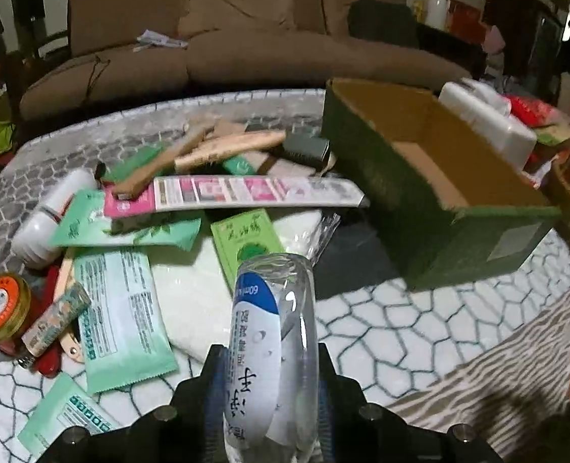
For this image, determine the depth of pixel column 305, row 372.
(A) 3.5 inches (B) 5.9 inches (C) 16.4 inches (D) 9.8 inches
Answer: (A) 3.5 inches
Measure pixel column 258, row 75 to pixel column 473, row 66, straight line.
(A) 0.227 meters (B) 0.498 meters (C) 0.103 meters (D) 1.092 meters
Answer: (D) 1.092 meters
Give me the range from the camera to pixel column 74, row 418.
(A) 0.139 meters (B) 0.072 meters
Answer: (A) 0.139 meters
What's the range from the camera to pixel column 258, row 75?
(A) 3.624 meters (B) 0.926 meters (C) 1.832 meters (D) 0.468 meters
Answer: (B) 0.926 meters
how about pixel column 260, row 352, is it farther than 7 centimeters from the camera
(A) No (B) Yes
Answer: (B) Yes
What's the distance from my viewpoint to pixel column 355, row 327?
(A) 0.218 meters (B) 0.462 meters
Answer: (A) 0.218 meters
